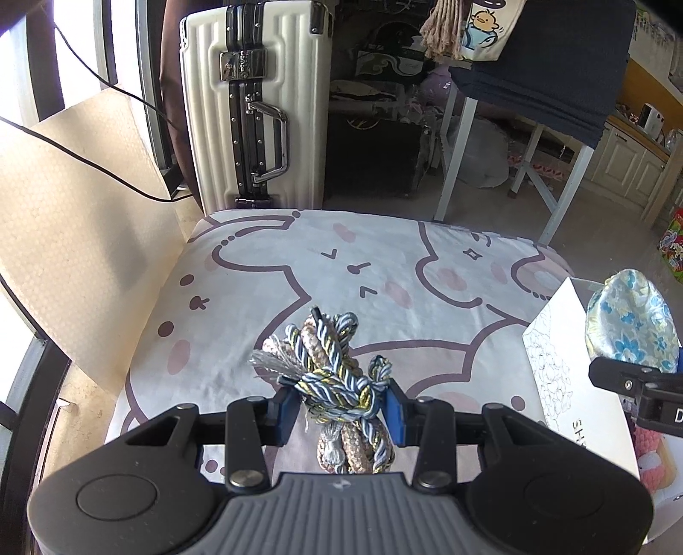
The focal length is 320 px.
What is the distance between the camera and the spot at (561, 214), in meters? Roughly 0.697 meters
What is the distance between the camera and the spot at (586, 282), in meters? Roughly 0.308 meters
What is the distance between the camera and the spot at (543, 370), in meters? Roughly 0.333 meters
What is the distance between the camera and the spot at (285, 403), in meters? Roughly 0.114 meters
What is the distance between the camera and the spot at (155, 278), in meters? Roughly 0.421 meters
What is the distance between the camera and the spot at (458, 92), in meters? Roughly 0.912 meters
